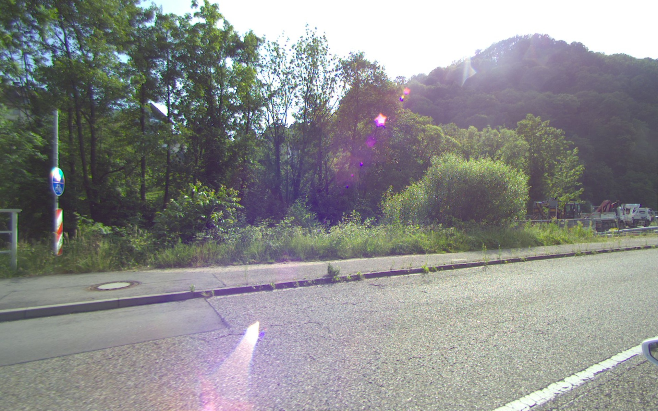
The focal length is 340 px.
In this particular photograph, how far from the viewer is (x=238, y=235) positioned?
9.66m

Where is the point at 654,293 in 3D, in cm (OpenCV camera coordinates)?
(594, 151, 621)

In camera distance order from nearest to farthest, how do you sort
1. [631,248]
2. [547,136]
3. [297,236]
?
[297,236] < [631,248] < [547,136]

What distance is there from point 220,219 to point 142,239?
1.92 m

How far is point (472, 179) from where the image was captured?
15.4 m

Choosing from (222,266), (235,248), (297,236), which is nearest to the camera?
(222,266)

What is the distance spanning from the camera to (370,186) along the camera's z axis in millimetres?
24076

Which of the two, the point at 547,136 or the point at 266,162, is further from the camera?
the point at 547,136

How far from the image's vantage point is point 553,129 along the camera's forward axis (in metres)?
45.7

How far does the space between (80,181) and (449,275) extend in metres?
16.3

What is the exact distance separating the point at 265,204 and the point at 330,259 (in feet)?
42.9

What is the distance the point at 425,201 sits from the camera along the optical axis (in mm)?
14389

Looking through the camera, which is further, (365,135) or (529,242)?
(365,135)

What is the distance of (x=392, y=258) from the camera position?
873 cm

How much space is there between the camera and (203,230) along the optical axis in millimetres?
9849

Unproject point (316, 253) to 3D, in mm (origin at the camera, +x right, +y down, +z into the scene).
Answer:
(-397, 1145, 8875)

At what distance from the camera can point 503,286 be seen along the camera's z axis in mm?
6401

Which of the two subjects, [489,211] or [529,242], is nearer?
[529,242]

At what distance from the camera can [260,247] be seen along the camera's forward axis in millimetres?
8646

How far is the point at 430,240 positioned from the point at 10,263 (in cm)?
1064

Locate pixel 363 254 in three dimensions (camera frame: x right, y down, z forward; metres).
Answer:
(0.88, 1.23, 9.30)

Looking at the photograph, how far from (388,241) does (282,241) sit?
3.29 meters

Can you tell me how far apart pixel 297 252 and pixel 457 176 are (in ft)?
33.4
